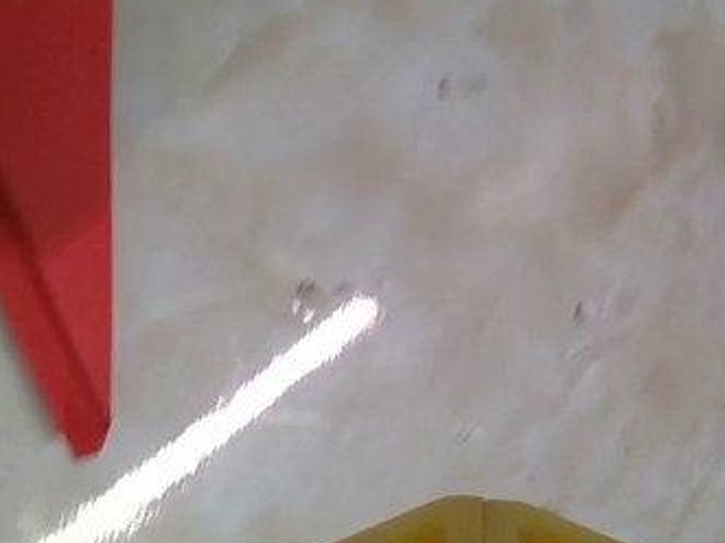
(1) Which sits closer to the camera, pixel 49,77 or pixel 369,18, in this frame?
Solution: Pixel 49,77
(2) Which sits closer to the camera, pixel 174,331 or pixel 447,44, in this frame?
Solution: Pixel 174,331
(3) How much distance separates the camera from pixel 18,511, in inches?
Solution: Approx. 5.7 inches
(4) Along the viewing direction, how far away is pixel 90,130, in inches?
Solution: Approx. 5.5 inches
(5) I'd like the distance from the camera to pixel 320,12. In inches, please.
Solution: Approx. 6.3 inches
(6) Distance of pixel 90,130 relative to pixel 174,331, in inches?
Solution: Approx. 1.5 inches
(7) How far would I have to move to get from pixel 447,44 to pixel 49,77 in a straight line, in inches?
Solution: Approx. 3.2 inches
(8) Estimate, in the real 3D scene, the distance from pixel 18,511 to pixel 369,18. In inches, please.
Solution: Approx. 4.1 inches
